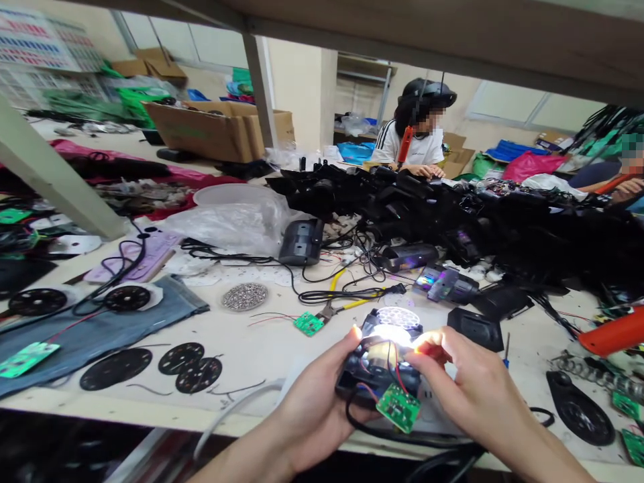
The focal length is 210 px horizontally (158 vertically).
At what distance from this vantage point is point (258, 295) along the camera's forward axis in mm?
405

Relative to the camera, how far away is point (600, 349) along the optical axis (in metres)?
0.196

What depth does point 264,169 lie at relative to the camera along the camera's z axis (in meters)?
0.904

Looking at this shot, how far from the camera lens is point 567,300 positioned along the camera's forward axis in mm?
377

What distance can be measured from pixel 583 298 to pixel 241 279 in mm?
776

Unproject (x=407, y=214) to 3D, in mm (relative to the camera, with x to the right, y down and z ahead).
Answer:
(238, -100, 552)

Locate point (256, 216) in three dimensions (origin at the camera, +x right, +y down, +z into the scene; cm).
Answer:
(-10.1, -5.5, 39.0)

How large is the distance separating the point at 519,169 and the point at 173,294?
2.763 metres

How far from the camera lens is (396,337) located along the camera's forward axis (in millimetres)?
222

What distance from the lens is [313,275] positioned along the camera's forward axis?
45.1cm

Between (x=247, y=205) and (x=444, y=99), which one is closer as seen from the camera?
(x=247, y=205)

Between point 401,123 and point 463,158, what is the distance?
2.230 m

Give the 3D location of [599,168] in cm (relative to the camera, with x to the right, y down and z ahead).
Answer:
(202.4, -72.5, 110.5)

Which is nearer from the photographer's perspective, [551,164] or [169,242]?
[169,242]

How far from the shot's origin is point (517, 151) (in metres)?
1.735

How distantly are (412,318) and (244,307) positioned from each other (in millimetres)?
273

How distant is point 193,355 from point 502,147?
3238mm

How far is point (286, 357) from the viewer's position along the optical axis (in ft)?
1.057

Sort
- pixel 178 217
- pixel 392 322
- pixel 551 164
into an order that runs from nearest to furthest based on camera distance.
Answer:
1. pixel 392 322
2. pixel 178 217
3. pixel 551 164

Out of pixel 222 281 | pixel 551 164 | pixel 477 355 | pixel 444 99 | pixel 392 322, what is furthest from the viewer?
pixel 551 164

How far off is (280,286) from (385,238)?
0.271 m

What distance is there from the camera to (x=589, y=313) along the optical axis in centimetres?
34.4

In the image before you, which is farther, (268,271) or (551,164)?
(551,164)
